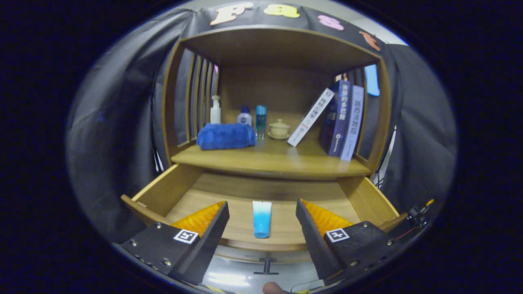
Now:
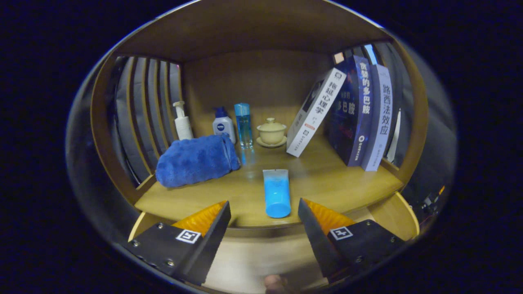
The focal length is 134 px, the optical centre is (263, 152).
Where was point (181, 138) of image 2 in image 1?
[212, 122]
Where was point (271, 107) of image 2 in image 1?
[282, 111]
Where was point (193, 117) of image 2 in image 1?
[222, 110]
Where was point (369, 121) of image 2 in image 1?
[344, 125]
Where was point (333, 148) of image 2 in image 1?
[322, 145]
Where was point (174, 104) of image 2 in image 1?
[213, 97]
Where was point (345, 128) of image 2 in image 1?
[330, 130]
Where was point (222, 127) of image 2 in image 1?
[244, 120]
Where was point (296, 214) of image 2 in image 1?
[286, 169]
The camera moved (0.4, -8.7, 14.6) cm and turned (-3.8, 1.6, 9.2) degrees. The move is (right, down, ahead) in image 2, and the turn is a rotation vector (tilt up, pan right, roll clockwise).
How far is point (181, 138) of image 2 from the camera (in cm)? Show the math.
Same point in image 1: (212, 122)
Lens distortion: too large to triangulate
Estimated depth ≈ 34.7 cm
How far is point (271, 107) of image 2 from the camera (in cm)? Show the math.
Same point in image 1: (282, 111)
Lens distortion: too large to triangulate
Estimated depth ≈ 42.2 cm
